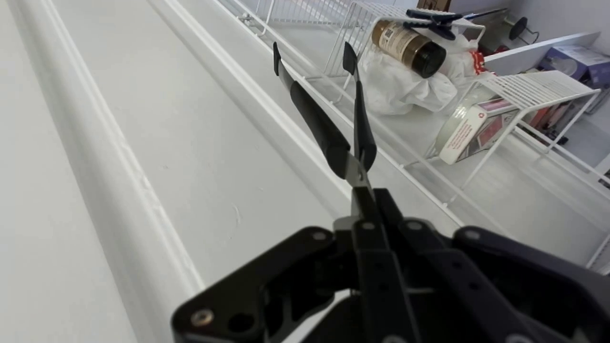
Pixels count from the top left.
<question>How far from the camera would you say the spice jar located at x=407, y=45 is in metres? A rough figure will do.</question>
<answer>approx. 0.47 m</answer>
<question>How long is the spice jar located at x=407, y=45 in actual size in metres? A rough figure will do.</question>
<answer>approx. 0.11 m</answer>
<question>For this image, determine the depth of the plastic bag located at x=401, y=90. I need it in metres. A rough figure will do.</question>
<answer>approx. 0.47 m</answer>
